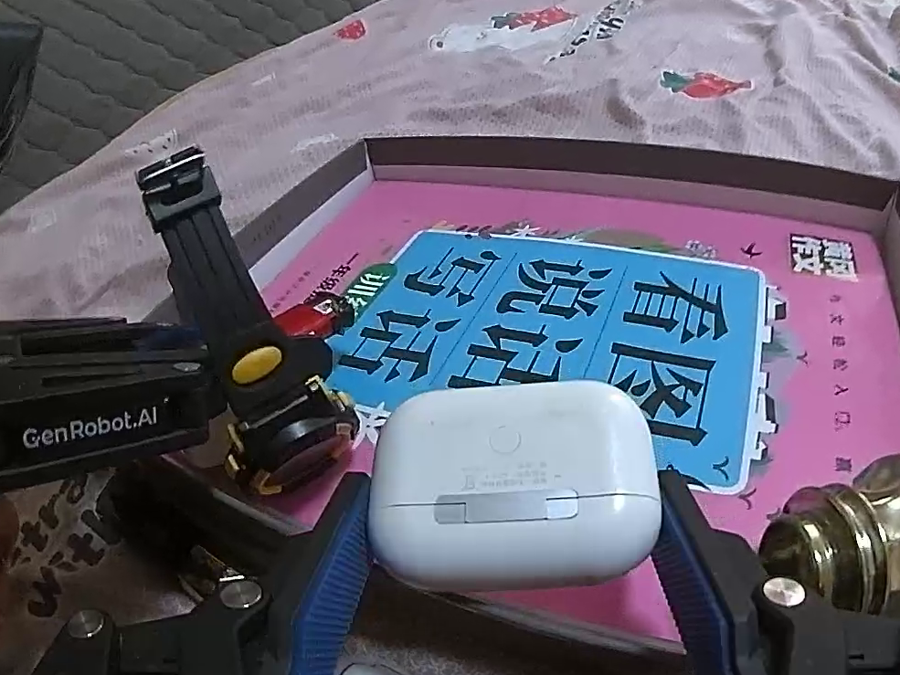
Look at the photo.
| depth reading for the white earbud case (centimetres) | 10.3 |
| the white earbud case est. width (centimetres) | 5.6 |
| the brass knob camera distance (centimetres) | 8.7 |
